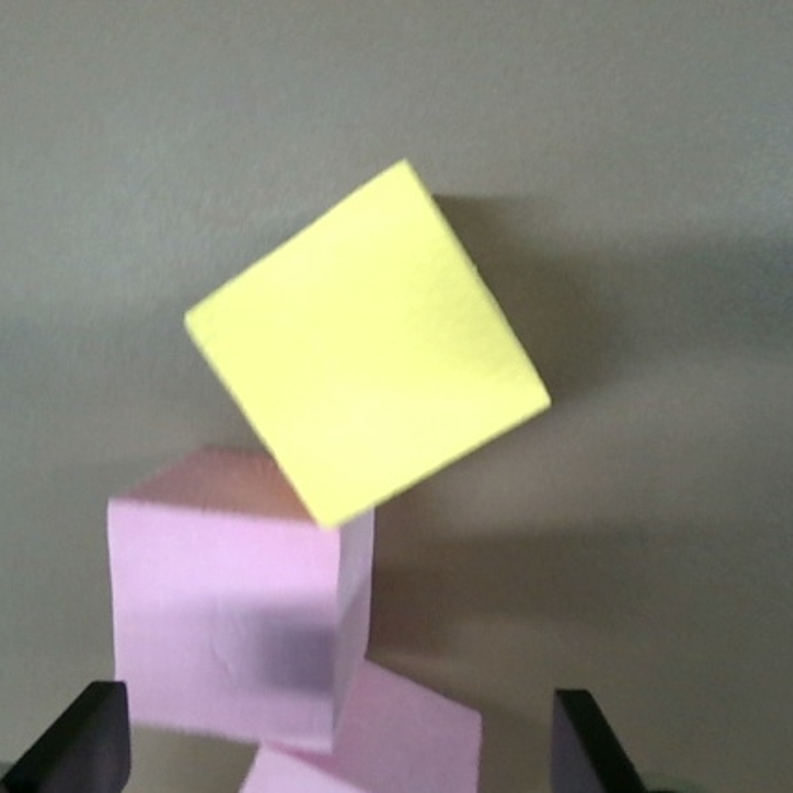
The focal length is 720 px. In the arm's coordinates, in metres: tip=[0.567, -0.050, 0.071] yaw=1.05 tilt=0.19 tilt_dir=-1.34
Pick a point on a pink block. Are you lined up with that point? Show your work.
Pink block: at (242, 598)
Where the gripper would land: (386, 593)
Offset right in the picture ≈ -0.027 m
Offset up in the picture ≈ 0.024 m
Picture right, in the arm's axes = (cos(yaw), sin(yaw)) = (cos(1.05), sin(1.05)) = (0.498, 0.867)
Picture up, in the arm's axes = (-sin(yaw), cos(yaw)) = (-0.867, 0.498)
Move = offset right × picture right + offset up × picture up = -0.027 × (0.498, 0.867) + 0.024 × (-0.867, 0.498) = (-0.034, -0.011) m
Target = tip + move = (0.567, -0.050) + (-0.034, -0.011) = (0.533, -0.061) m
Length of the move = √((-0.034)² + (-0.011)²) = 0.036 m
Lined up (within 0.02 m)? 0.036 ≥ 0.02, so no
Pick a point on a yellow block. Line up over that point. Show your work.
Yellow block: at (363, 344)
Where the gripper would land: (386, 593)
Offset right in the picture ≈ 0.006 m, after correcting for the viewing angle (in raw pixels, the point is left of the landing spot)
Offset up in the picture ≈ 0.086 m
Picture right, in the arm's axes = (cos(yaw), sin(yaw)) = (cos(1.05), sin(1.05)) = (0.498, 0.867)
Picture up, in the arm's axes = (-sin(yaw), cos(yaw)) = (-0.867, 0.498)
Move = offset right × picture right + offset up × picture up = 0.006 × (0.498, 0.867) + 0.086 × (-0.867, 0.498) = (-0.072, 0.048) m
Target = tip + move = (0.567, -0.050) + (-0.072, 0.048) = (0.495, -0.002) m
Length of the move = √((-0.072)² + 0.048²) = 0.087 m
Lined up before the move (within 0.02 m)? 0.087 ≥ 0.02, so no
